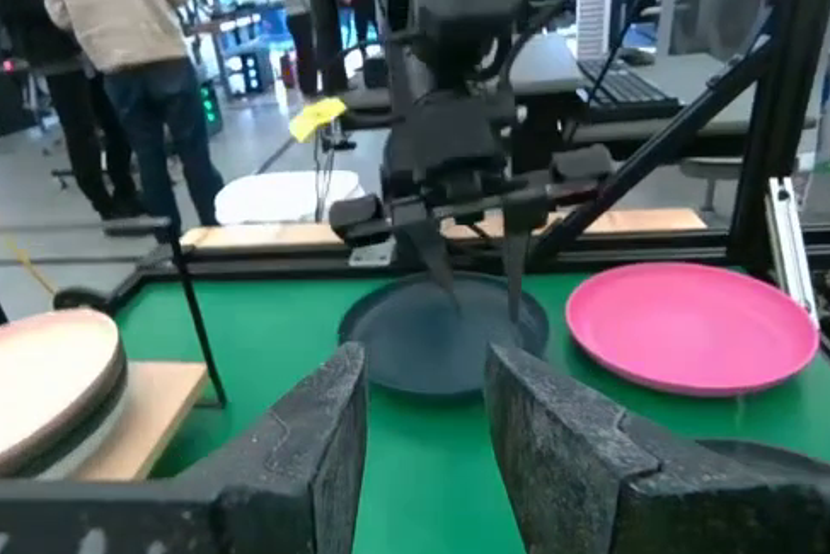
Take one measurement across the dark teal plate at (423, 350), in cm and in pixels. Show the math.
Physical size: about 20.0 cm
Edges: (340, 339), (549, 331)
Size in the image = sqrt((549 - 340)^2 + (339 - 331)^2) = 209 px
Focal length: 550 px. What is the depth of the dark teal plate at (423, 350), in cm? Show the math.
Distance = focal length * physical size / size in the image = 550 * 20.0 / 209 = 52.6 cm
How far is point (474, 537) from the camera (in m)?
0.367
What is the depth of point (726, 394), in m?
0.417
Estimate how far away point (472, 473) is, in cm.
41.4
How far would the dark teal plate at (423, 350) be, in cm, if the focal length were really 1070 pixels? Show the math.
Distance = focal length * physical size / size in the image = 1070 * 20.0 / 209 = 102.4 cm
